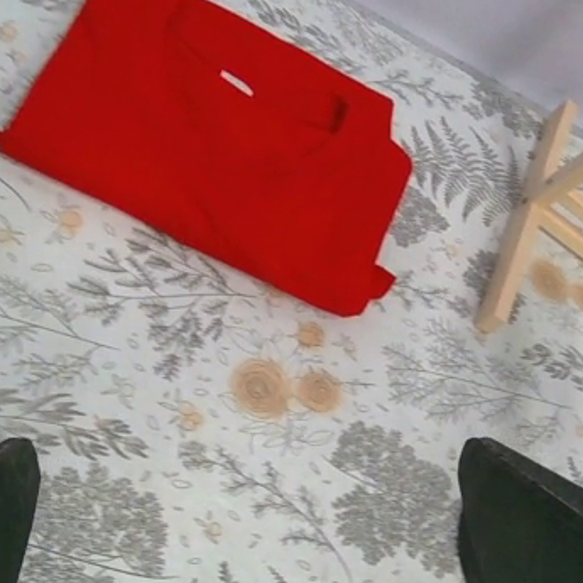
Measured side to side, is the red cloth located at (262, 173) larger than 20 inches? Reply YES or NO.
=> NO.
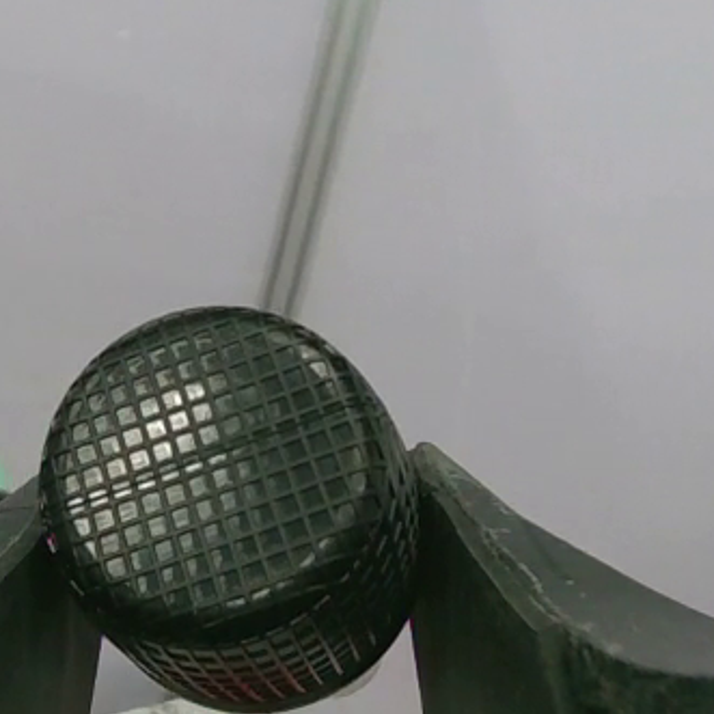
Measured side to side, is the black microphone located at (227, 479) larger than 1 inch? Reply YES or NO.
=> YES.
